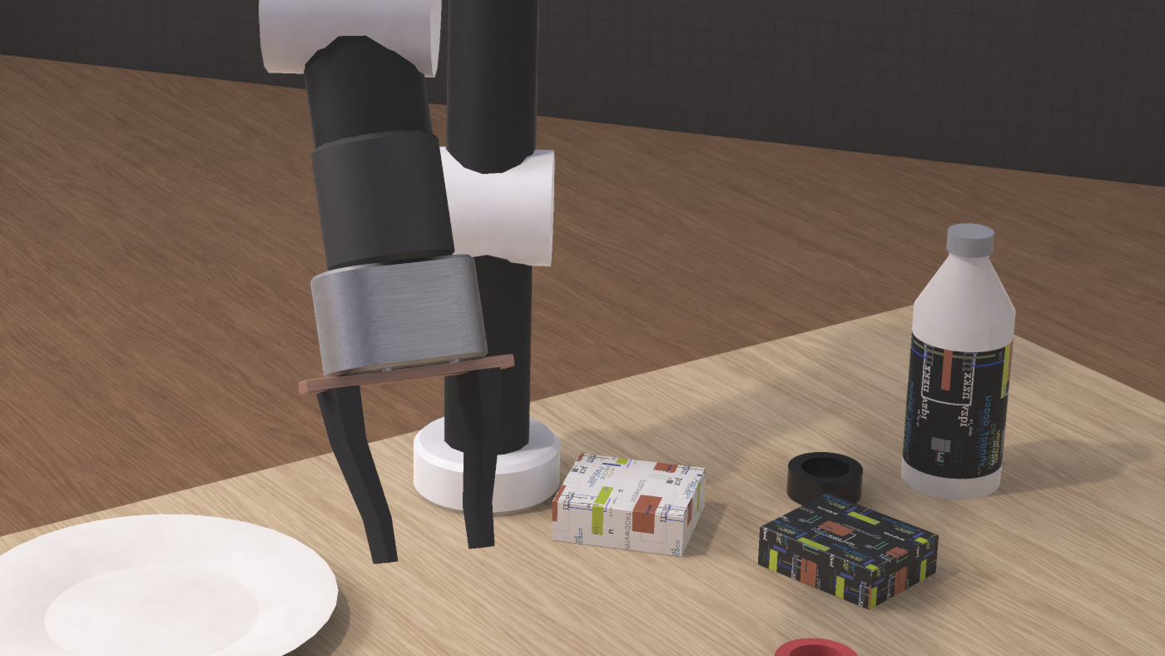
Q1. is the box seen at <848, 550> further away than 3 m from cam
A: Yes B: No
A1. B

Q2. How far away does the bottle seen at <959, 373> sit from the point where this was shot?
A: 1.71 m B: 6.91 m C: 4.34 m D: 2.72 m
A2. A

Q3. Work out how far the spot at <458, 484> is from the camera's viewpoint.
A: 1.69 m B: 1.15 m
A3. A

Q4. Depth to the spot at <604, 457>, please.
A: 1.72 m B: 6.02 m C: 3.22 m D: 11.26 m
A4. A

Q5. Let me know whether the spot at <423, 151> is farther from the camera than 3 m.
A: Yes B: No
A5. B

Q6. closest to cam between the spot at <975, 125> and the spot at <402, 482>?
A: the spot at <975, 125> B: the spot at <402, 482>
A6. B

